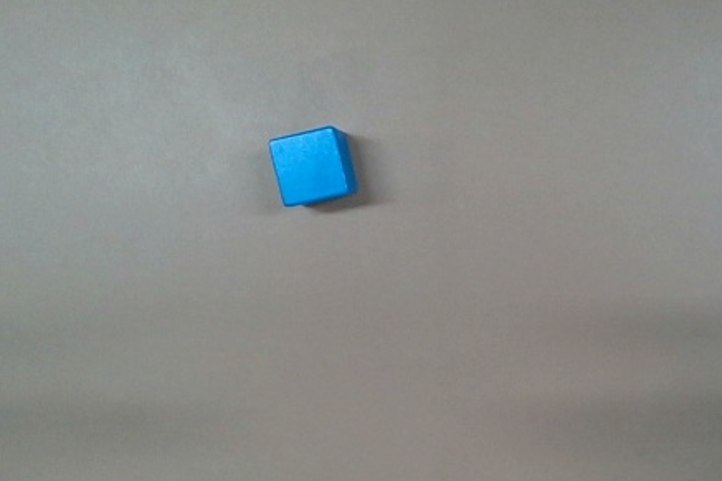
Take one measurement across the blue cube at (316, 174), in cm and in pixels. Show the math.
Actual span ~ 5.2 cm
Endpoints: (306, 130), (323, 203)
Span in the image = sqrt((323 - 306)**2 + (203 - 130)**2) = 75 px
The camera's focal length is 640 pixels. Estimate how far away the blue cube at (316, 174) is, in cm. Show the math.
Depth = focal length * actual span / span in the image = 640 * 5.2 / 75 = 44.4 cm
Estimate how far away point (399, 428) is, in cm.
54.9
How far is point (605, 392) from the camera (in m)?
0.535
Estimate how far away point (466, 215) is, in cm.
51.0
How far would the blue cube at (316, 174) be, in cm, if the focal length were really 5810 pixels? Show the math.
Depth = focal length * actual span / span in the image = 5810 * 5.2 / 75 = 402.8 cm
